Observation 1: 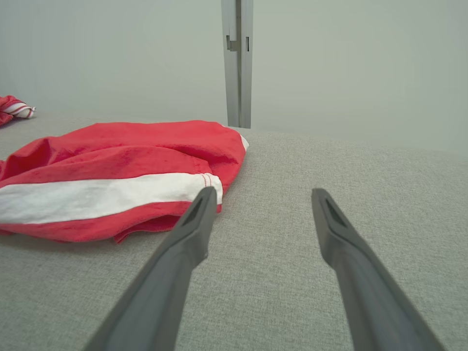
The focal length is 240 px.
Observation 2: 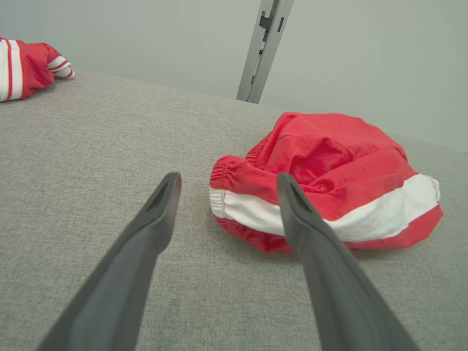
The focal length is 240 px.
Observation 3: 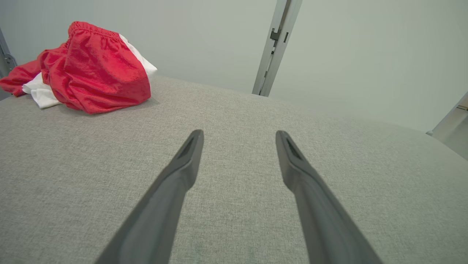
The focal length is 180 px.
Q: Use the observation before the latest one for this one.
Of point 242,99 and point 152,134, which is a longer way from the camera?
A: Point 242,99
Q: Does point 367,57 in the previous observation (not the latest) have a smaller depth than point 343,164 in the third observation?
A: No
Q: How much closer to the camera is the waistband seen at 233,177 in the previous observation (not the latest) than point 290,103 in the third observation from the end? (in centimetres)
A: 54.1 cm
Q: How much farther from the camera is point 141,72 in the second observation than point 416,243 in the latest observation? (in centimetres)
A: 46.0 cm
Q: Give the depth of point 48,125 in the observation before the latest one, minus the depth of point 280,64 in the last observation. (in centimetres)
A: -46.3 cm
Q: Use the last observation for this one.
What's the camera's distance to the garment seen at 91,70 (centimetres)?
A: 25.4 cm
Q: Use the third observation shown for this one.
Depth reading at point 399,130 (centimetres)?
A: 47.8 cm
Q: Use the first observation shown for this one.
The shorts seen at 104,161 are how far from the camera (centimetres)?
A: 23.2 cm
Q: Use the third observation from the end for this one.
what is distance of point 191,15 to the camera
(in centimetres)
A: 65.1 cm
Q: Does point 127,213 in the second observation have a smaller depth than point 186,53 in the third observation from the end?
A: Yes
